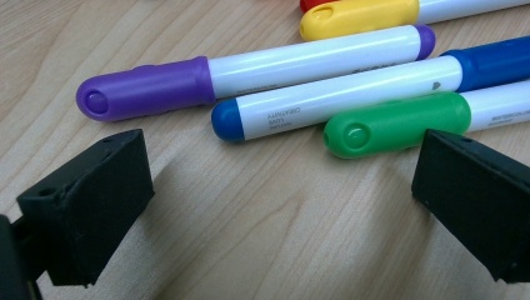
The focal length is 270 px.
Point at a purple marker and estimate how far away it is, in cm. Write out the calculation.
Location: (250, 78)
Edges: (76, 102), (430, 43)
Span in the image = √((430 - 76)² + (102 - 43)²) = 359 px
Real span ≈ 13.2 cm
Distance from the camera = focal length · real span / span in the image = 270 · 13.2 / 359 = 9.9 cm
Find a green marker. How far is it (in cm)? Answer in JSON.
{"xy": [400, 123], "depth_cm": 8.8}
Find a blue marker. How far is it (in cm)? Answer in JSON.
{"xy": [338, 99], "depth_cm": 9.4}
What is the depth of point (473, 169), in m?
0.065
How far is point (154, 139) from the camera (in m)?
0.102
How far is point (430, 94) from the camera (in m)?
0.097
